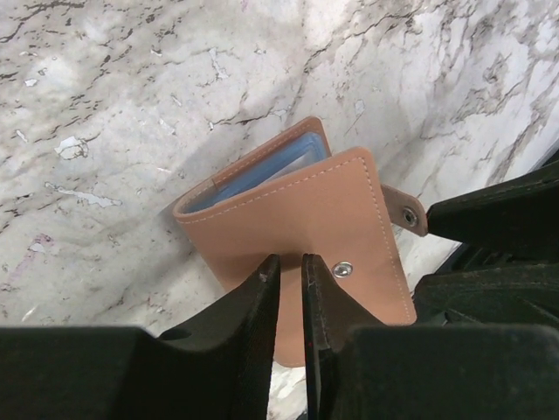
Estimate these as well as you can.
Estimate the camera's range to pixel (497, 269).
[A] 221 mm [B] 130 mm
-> [B]
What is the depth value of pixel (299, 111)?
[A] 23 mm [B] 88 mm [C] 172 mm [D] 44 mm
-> [C]
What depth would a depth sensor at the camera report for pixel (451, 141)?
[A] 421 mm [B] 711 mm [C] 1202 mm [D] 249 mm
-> [D]
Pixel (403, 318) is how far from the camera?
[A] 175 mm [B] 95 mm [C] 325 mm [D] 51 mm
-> [A]
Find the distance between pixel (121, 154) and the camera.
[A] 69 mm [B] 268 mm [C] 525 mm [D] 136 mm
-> [D]
